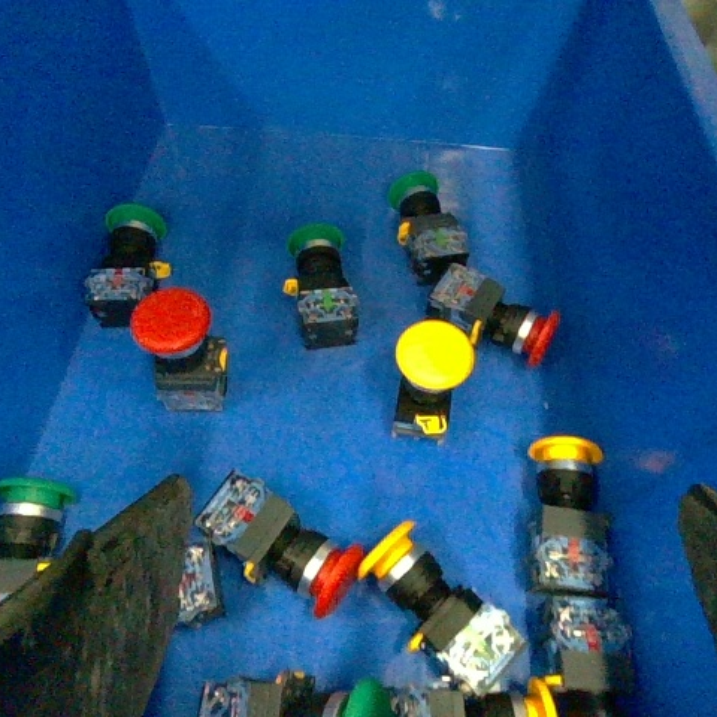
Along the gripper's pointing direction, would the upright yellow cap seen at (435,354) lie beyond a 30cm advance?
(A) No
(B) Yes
(A)
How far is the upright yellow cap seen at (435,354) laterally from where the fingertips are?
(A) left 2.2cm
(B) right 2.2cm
(B)
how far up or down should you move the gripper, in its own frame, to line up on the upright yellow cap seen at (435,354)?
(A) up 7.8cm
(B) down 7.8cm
(B)
